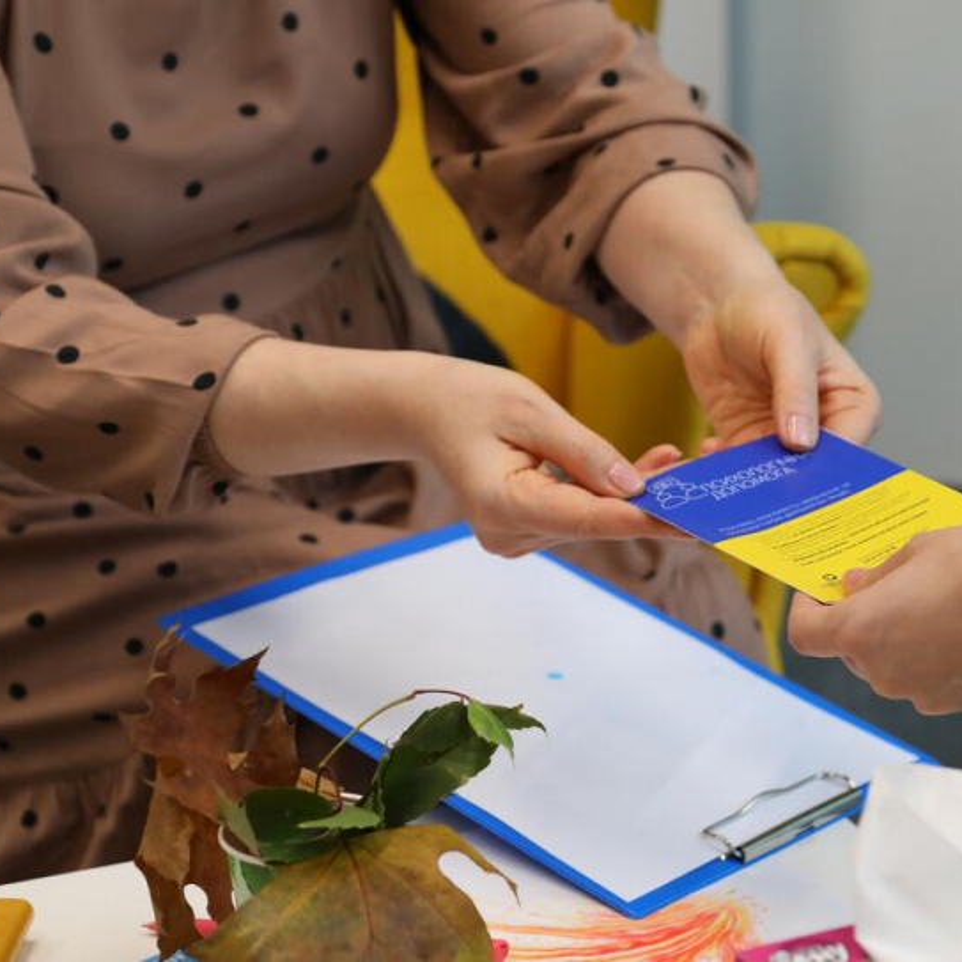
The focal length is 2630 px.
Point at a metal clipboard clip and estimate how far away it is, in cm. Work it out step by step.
Pixel: (787, 824)
Endpoints: (713, 845), (858, 787)
Span in pixels = sqrt((858 - 713)**2 + (845 - 787)**2) = 156 px
Real span ~ 6.6 cm
Distance = focal length * real span / span in pixels = 2630 * 6.6 / 156 = 111.3 cm
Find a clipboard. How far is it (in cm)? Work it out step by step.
Pixel: (599, 690)
Endpoints: (169, 615), (849, 812)
Span in pixels = sqrt((849 - 169)**2 + (812 - 615)**2) = 708 px
Real span ~ 32.1 cm
Distance = focal length * real span / span in pixels = 2630 * 32.1 / 708 = 119.2 cm
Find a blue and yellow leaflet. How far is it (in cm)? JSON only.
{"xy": [806, 509], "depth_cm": 114.5}
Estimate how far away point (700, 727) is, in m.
1.181
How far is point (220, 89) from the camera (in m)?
1.353
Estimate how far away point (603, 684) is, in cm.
121.1
